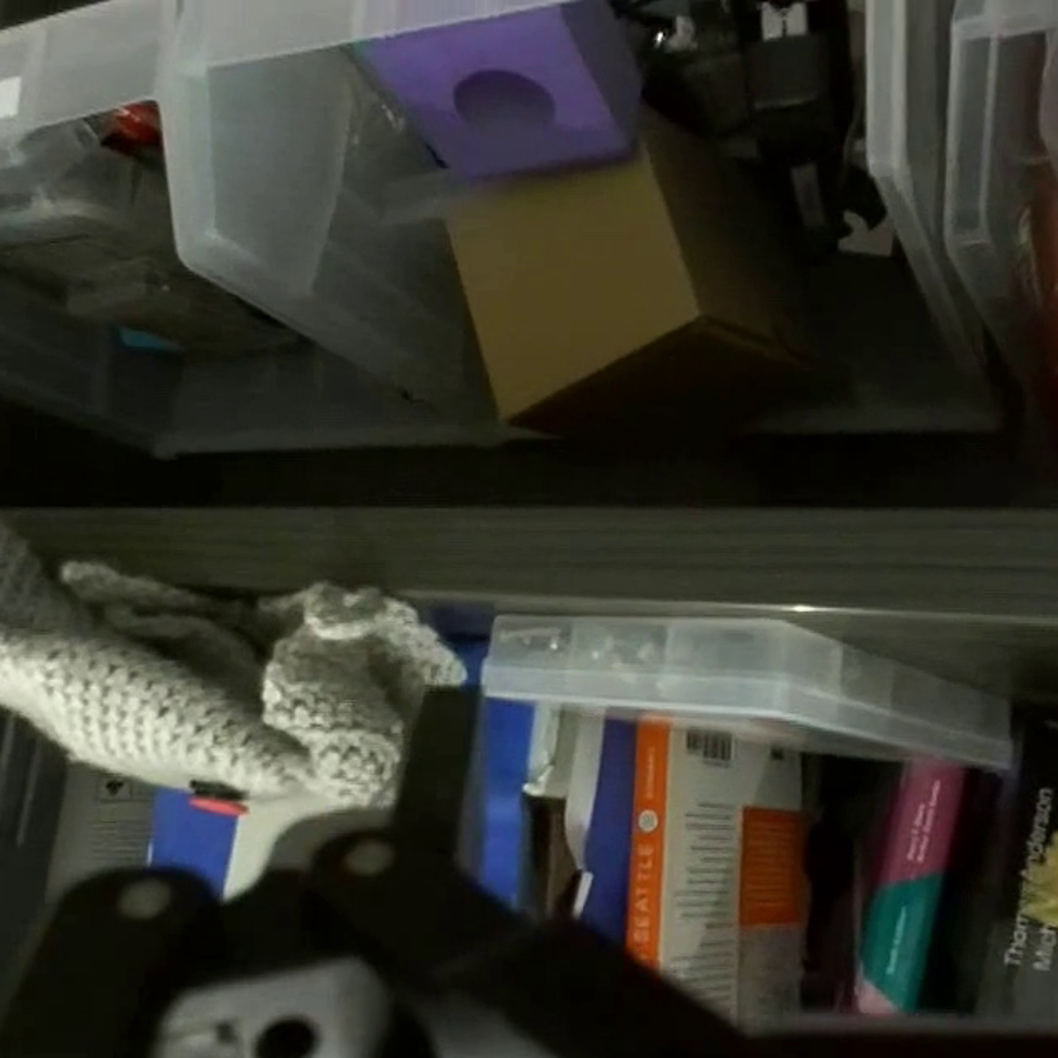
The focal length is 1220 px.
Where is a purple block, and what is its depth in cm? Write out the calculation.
Position in the image: (510, 85)
Endpoints: (409, 117), (638, 70)
Size in the image = sqrt((638 - 409)^2 + (117 - 70)^2) = 234 px
Real size: about 8.7 cm
Distance = focal length * real size / size in the image = 1220 * 8.7 / 234 = 45.4 cm
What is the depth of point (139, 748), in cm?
35.3
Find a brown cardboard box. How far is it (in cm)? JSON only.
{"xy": [622, 260], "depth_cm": 47.6}
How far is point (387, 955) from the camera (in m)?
0.101
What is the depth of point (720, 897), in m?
0.460
